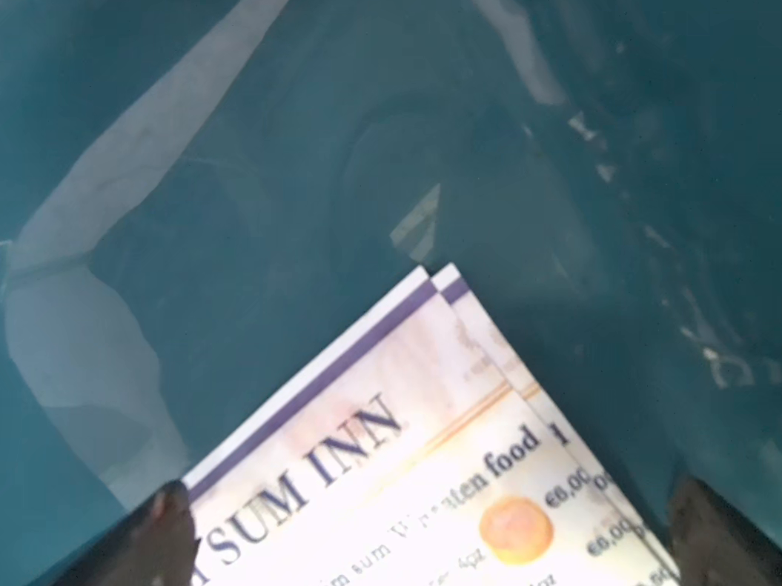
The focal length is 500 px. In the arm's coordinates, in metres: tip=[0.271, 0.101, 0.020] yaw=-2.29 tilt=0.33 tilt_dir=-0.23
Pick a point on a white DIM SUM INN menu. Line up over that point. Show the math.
White DIM SUM INN menu: pixel (428, 543)
Spot straight below the gripper: (442, 465)
Offset right in the picture ≈ -0.003 m
Offset up in the picture ≈ -0.019 m
Picture right, in the arm's axes = (cos(yaw), sin(yaw)) = (cos(-2.29), sin(-2.29)) = (-0.659, -0.752)
Picture up, in the arm's axes = (-sin(yaw), cos(yaw)) = (0.752, -0.659)
Move = offset right × picture right + offset up × picture up = -0.003 × (-0.659, -0.752) + (-0.019) × (0.752, -0.659) = (-0.012, 0.015) m
Target = tip + move = (0.271, 0.101) + (-0.012, 0.015) = (0.259, 0.116) m
Length of the move = √((-0.012)² + 0.015²) = 0.019 m
Lined up to begin with (within 0.02 m)? 0.019 < 0.02, so yes
